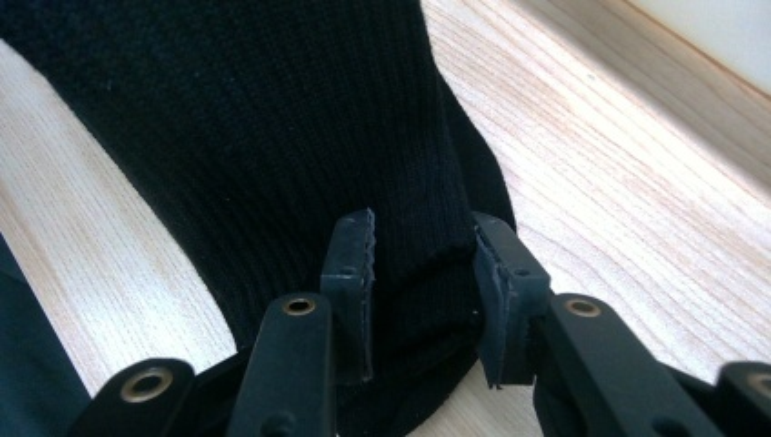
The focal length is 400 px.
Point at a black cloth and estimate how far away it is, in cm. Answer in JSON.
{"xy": [268, 110], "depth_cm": 7.7}
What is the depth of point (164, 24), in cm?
6.4
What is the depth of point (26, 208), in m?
0.148
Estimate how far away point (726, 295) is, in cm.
10.8
